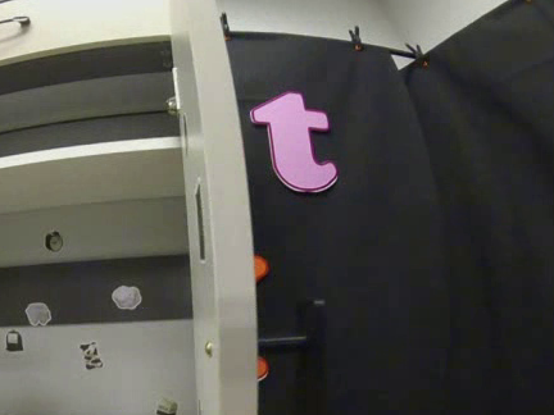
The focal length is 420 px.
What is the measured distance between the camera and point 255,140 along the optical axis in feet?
3.039

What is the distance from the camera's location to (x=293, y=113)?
965mm

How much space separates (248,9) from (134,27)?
81.1 cm

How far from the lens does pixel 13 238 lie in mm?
611

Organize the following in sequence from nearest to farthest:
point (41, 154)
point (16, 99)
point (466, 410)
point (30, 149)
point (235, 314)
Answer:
point (235, 314), point (41, 154), point (16, 99), point (30, 149), point (466, 410)

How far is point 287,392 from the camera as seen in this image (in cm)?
78.2

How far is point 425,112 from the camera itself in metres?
1.062

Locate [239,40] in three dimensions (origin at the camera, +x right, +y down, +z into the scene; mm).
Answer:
(-59, -513, 1008)

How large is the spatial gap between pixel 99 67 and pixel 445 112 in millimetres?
872

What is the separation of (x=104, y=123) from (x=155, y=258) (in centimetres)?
30.5

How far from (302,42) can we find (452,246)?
0.697m

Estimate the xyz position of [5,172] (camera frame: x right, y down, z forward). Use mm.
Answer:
(-323, -68, 422)

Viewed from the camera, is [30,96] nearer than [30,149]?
Yes

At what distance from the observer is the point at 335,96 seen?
3.342ft

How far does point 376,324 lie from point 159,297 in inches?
19.52

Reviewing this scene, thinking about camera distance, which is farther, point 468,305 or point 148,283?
point 468,305

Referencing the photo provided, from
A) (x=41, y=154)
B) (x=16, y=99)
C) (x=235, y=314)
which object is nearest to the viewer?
(x=235, y=314)

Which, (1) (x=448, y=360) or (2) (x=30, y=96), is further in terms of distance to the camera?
(1) (x=448, y=360)

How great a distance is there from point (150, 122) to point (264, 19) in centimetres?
65.8

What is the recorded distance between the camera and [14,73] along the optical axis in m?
0.455

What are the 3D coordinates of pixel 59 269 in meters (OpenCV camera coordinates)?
(-0.370, 0.112, 0.616)

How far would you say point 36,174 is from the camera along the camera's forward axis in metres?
0.460

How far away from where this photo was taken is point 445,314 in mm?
904
